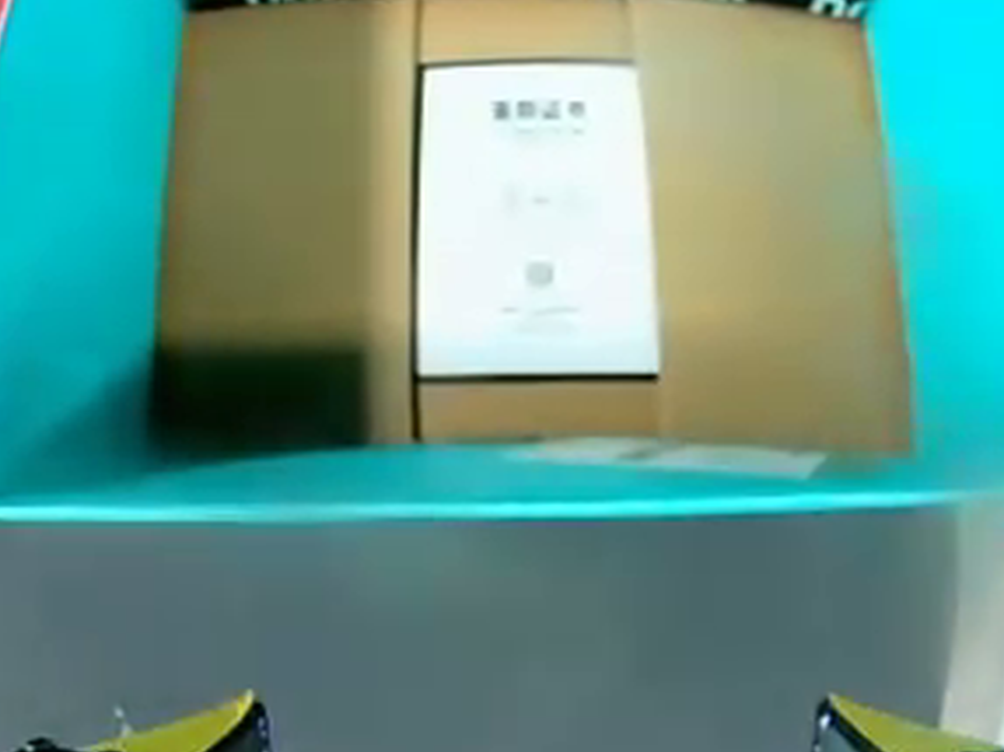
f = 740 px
The physical width of the white label located at x=536, y=222 comes out to 11 cm.
The white label located at x=536, y=222 lies at a distance from the teal box located at x=57, y=155 of about 22 cm.
The white label located at x=536, y=222 appears at a camera distance of 34 cm.
